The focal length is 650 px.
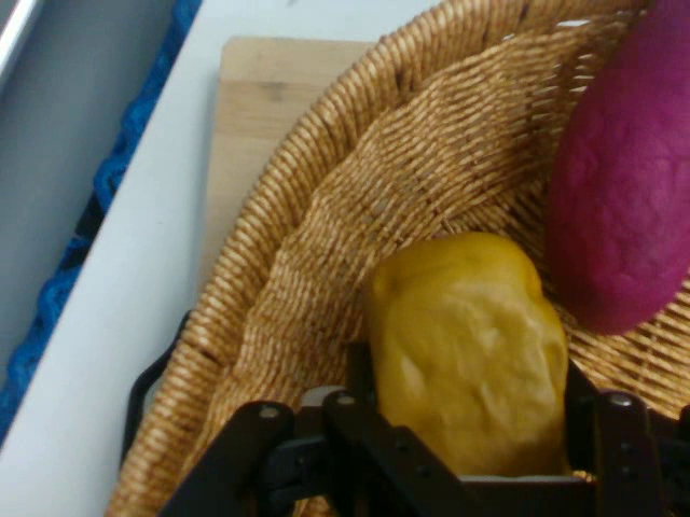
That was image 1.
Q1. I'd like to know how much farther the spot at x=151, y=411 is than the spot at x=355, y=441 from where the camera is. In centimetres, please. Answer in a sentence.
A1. The distance from the camera to the spot at x=151, y=411 exceeds that to the spot at x=355, y=441 by 4.9 centimetres.

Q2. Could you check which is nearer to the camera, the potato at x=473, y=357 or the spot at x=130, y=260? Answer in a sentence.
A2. Depth-wise, of the potato at x=473, y=357 and the spot at x=130, y=260, the nearer is the potato at x=473, y=357.

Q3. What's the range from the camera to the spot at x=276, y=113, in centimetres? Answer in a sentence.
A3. Relative to the camera, the spot at x=276, y=113 sits at a depth of 26.1 centimetres.

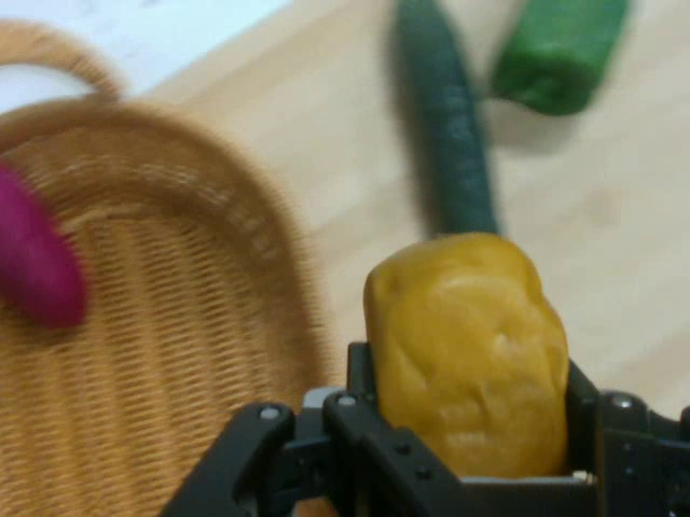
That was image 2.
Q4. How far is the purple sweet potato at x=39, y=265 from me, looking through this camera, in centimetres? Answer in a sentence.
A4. Seen from the camera, the purple sweet potato at x=39, y=265 lies at a depth of 36.2 centimetres.

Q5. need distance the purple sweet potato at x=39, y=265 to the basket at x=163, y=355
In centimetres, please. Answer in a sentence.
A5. The purple sweet potato at x=39, y=265 and the basket at x=163, y=355 are 8.6 centimetres apart.

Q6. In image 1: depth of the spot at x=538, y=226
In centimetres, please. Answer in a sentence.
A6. In camera coordinates, the spot at x=538, y=226 has a depth of 23.3 centimetres.

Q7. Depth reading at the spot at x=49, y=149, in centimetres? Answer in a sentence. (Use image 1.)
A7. The camera is separated from the spot at x=49, y=149 by 47.4 centimetres.

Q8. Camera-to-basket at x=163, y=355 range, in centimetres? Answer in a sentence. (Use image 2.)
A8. The camera is separated from the basket at x=163, y=355 by 39.3 centimetres.

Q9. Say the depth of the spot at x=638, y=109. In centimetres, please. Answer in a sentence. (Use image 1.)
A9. Relative to the camera, the spot at x=638, y=109 sits at a depth of 18.0 centimetres.

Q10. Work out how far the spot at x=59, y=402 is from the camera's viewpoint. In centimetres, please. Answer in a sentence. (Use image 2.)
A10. From where the picture was taken, the spot at x=59, y=402 is about 39.2 centimetres away.

